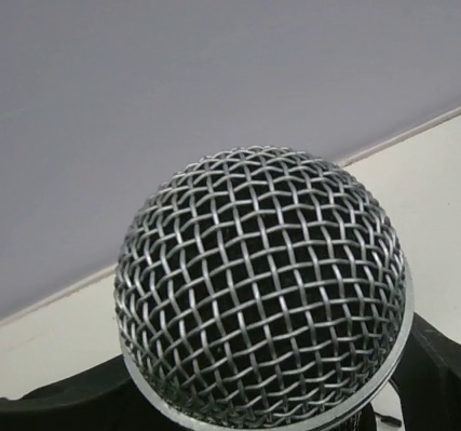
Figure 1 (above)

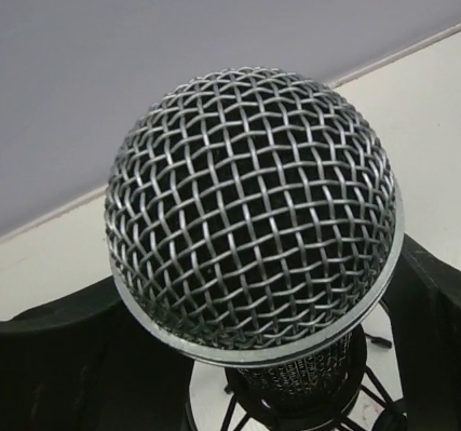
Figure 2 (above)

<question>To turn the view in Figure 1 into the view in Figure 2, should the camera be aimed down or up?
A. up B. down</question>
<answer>B</answer>
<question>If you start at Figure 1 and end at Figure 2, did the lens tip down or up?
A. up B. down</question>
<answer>B</answer>
